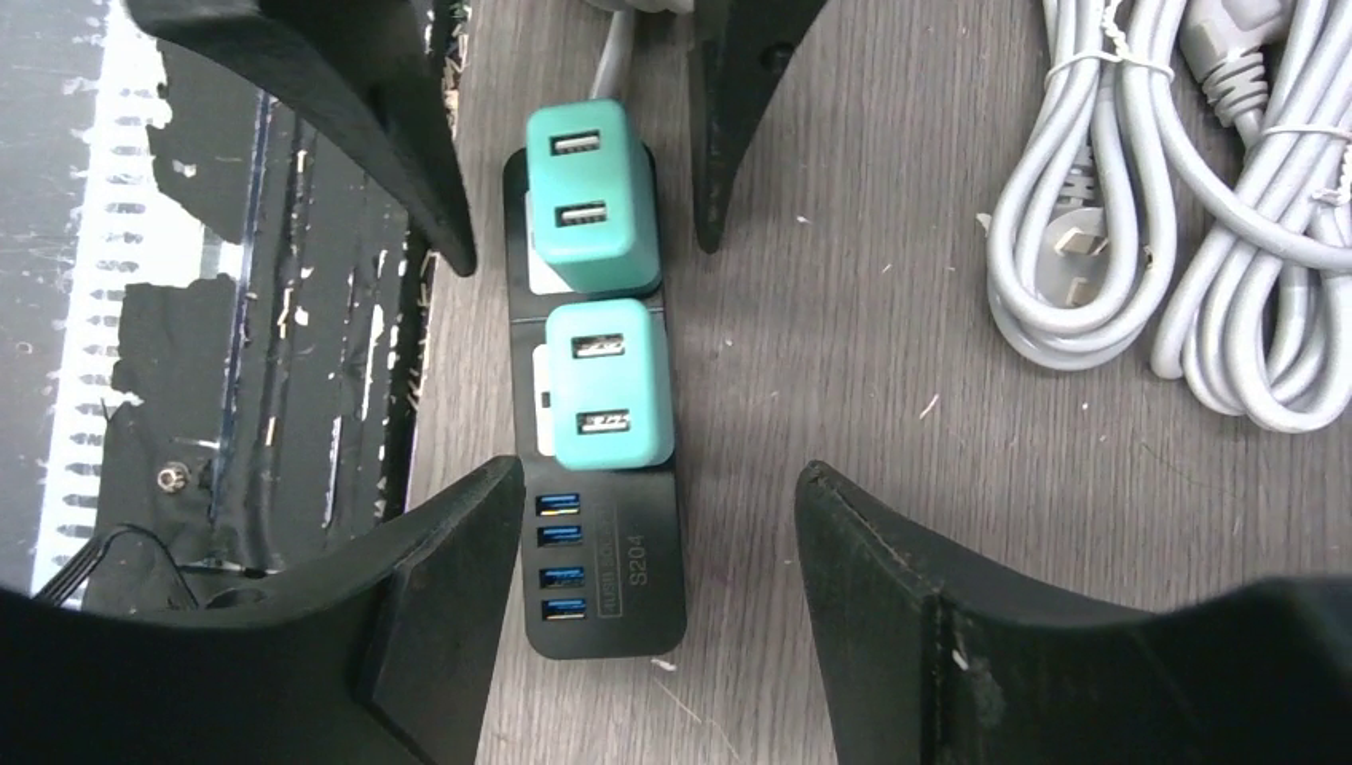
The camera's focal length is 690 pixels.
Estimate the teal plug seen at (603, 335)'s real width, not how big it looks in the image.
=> Roughly 28 millimeters.
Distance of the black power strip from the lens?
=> Roughly 204 millimeters.
